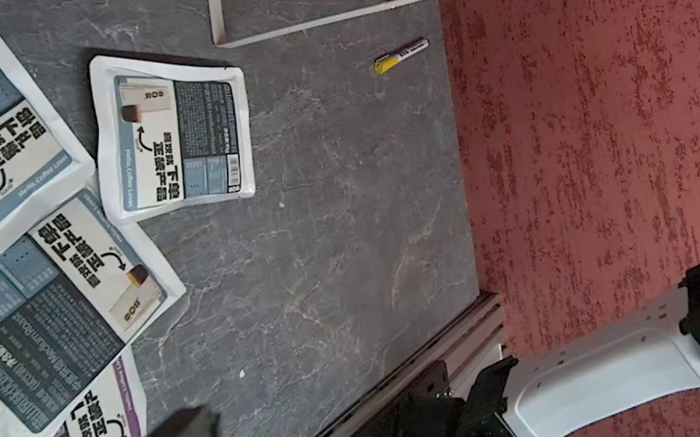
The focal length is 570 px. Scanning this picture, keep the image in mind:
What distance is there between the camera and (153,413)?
0.432 m

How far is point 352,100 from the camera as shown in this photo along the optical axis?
62.3cm

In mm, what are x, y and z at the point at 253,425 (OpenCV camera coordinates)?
(-64, 139, 495)

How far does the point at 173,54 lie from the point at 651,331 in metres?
0.406

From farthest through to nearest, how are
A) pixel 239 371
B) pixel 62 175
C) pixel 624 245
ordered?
1. pixel 624 245
2. pixel 239 371
3. pixel 62 175

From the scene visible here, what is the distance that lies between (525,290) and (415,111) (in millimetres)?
331

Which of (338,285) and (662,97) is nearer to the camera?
(338,285)

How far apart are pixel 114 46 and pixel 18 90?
0.072 metres

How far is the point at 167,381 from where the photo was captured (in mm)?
440

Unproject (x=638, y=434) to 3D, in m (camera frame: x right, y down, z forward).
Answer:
(0.417, 0.293, 0.823)

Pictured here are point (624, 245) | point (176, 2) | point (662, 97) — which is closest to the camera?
point (176, 2)

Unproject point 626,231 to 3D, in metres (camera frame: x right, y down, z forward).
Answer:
(0.394, 0.022, 0.776)

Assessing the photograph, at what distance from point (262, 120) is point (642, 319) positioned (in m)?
0.350

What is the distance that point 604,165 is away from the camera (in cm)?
77.8

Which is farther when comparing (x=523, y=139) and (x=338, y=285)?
(x=523, y=139)

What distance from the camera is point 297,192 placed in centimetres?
54.7

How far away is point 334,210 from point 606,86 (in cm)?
44.3

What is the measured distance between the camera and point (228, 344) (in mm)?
478

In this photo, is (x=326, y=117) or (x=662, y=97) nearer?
(x=326, y=117)

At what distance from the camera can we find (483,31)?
848 millimetres

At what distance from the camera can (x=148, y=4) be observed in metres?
0.432

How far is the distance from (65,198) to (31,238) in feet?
0.093

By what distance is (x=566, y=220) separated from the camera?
2.701 ft
